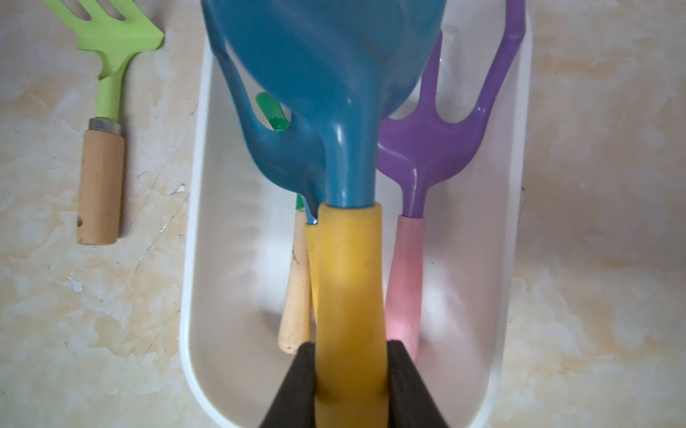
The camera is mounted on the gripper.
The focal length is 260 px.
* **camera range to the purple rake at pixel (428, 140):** 0.148 meters
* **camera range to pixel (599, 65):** 0.181 meters
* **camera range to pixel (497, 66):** 0.131 meters
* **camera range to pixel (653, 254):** 0.176 meters
